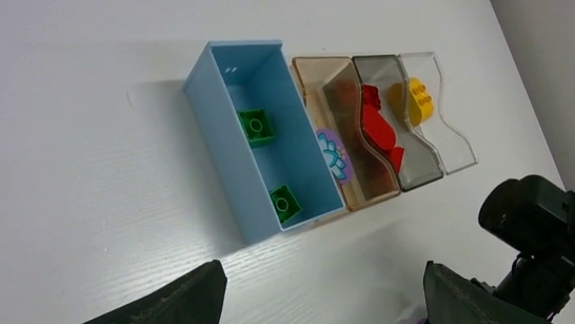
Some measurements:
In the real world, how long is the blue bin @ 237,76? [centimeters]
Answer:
18 centimetres
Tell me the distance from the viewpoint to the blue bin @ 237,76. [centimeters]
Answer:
41 centimetres
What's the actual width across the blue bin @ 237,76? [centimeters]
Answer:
9 centimetres
